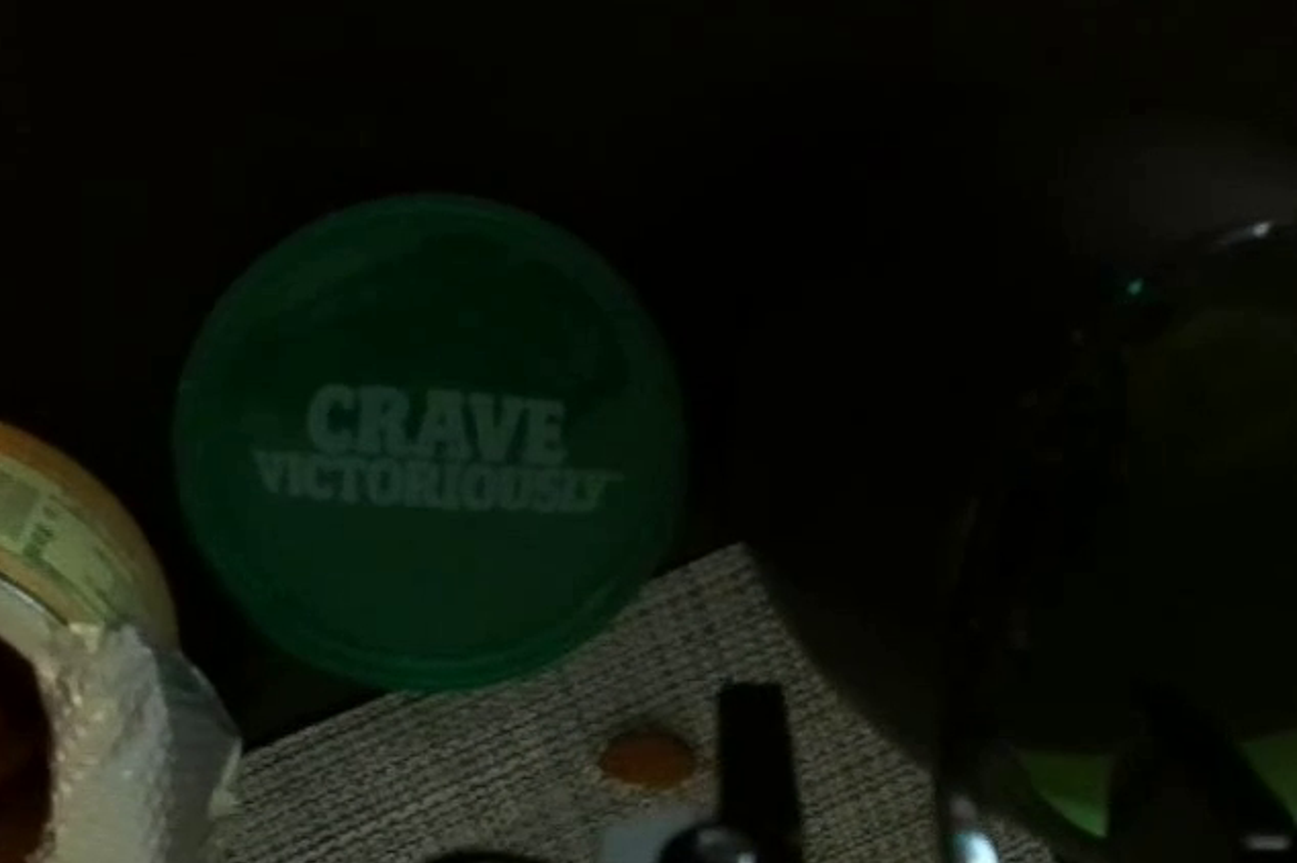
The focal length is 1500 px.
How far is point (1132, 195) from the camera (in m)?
0.181
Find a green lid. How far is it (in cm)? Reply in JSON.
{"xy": [430, 393], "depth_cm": 25.1}
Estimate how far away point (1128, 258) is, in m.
0.172
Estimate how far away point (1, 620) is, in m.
0.195
